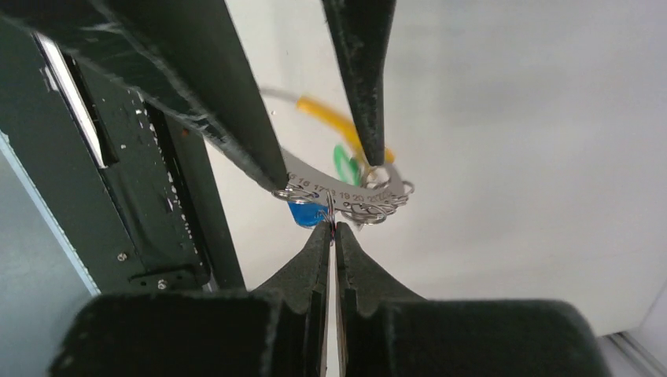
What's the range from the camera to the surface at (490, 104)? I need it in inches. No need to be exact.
About 14 inches from the camera.
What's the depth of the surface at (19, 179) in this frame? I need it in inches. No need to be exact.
The surface at (19, 179) sits about 12 inches away.
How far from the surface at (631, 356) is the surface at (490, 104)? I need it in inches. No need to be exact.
Straight line: 26 inches.
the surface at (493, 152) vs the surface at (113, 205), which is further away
The farther one is the surface at (493, 152).
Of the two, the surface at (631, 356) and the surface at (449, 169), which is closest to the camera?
The surface at (449, 169) is nearer.
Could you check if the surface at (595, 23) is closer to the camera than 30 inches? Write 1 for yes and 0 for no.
1
